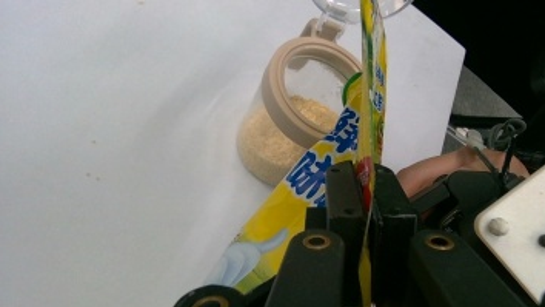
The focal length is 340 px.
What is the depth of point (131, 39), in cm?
26.5
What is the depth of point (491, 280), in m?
0.061
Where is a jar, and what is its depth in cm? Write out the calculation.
Pixel: (322, 64)
Opposite edges: (260, 178), (337, 23)
Span in the image = √((337 - 260)² + (178 - 23)²) = 173 px
Actual span ≈ 12.6 cm
Depth = focal length × actual span / span in the image = 340 × 12.6 / 173 = 24.8 cm
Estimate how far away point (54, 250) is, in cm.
20.1
